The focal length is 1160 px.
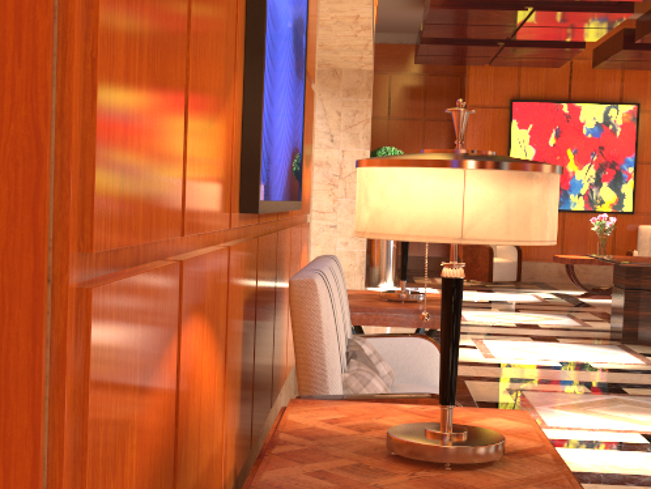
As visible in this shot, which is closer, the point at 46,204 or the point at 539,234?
the point at 46,204

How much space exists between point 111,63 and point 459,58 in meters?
15.4

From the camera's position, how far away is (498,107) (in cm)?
1846

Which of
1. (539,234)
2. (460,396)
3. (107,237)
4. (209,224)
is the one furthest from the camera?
(460,396)

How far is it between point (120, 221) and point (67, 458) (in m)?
0.40

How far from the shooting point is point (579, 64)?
1836cm

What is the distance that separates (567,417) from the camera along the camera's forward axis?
6.58 metres

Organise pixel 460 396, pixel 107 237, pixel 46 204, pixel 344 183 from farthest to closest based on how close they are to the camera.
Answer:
pixel 344 183
pixel 460 396
pixel 107 237
pixel 46 204

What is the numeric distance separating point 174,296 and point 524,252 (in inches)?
650

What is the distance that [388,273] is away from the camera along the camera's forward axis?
1608 centimetres

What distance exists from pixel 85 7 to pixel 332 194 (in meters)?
12.2

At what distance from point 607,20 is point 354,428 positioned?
10.9 meters

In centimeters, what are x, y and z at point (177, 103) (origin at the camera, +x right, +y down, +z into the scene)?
(-30, -28, 231)

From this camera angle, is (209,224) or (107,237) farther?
(209,224)

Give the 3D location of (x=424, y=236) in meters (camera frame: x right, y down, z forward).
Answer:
(0.20, -0.02, 2.41)

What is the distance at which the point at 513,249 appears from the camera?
58.5 ft

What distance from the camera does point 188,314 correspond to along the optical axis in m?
2.55

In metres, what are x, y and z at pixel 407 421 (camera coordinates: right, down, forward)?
(0.21, 0.47, 3.05)

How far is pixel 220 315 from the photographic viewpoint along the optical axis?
10.1ft

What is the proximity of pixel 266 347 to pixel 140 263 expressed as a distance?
7.94 ft

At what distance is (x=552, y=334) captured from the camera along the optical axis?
1095cm

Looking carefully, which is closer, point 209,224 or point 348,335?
point 209,224

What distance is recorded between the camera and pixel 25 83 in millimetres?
1575
